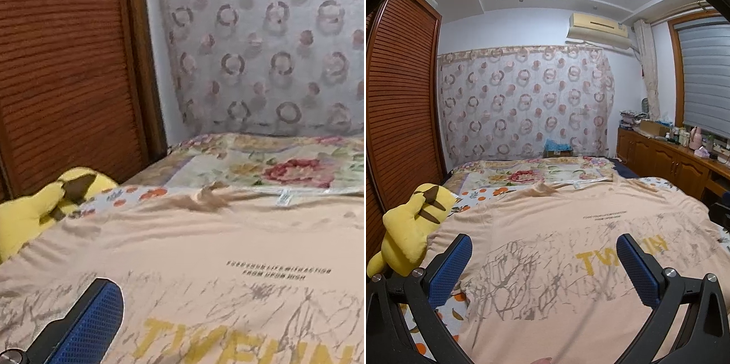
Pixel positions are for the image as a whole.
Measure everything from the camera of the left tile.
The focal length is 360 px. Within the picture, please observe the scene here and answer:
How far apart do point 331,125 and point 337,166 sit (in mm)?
995

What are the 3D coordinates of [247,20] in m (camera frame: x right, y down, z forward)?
(0.360, -0.982, 2.029)

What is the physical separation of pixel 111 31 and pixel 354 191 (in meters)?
1.179

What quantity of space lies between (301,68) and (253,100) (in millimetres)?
374

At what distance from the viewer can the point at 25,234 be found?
681 mm

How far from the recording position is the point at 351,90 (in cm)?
189.8

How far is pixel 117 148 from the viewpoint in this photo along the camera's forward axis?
55.71 inches

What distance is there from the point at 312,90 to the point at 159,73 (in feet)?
3.352

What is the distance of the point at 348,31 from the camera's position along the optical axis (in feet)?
5.829

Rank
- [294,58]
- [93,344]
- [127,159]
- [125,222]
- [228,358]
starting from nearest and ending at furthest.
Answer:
[93,344] → [228,358] → [125,222] → [127,159] → [294,58]

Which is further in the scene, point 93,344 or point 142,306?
point 142,306

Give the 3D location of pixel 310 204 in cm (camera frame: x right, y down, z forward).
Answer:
(16.3, 2.9, 44.1)

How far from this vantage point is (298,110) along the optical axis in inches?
82.61

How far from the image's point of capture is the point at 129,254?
426mm

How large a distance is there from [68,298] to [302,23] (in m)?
2.010

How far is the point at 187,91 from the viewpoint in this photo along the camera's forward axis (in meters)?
2.419

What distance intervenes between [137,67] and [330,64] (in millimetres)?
1151

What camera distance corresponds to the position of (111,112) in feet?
4.496

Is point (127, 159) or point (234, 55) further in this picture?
point (234, 55)

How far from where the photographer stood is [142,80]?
1491 millimetres

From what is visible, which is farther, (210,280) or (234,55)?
(234,55)

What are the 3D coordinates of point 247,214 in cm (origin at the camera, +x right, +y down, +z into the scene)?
(8.2, 4.2, 45.3)

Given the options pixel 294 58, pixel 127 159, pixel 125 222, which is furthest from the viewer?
pixel 294 58
